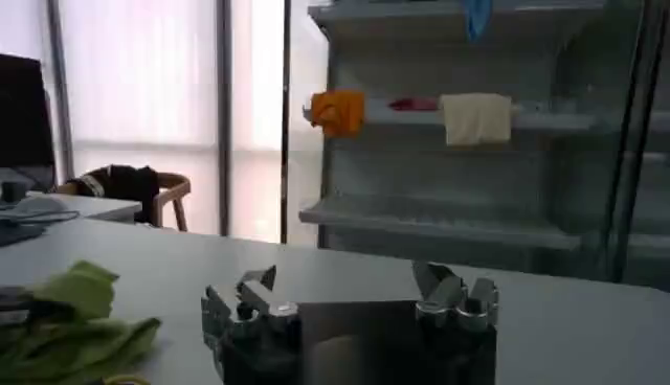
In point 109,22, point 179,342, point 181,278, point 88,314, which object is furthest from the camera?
point 109,22

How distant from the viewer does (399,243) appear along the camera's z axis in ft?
5.050

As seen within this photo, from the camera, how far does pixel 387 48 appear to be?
146.7 centimetres

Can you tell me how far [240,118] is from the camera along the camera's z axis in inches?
76.45

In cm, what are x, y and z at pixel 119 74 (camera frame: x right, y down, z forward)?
(-135.5, -76.9, 212.2)

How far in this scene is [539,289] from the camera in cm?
52.6

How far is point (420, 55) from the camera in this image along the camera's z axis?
4.726ft

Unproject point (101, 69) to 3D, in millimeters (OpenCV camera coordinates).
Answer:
(-1493, -813, 2152)

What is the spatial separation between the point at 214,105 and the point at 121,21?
2.572 ft

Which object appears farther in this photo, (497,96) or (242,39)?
(242,39)

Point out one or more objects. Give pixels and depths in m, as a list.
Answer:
- shirt (87, 292): 0.328 m
- orange cloth (337, 110): 1.156 m

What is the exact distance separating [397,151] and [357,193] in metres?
0.259

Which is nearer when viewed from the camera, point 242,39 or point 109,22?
point 242,39

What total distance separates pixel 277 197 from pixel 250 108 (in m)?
0.513

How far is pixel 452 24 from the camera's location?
46.32 inches

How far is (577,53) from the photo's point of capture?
1.200 m

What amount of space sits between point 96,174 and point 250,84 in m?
0.949

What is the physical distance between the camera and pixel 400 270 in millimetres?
583
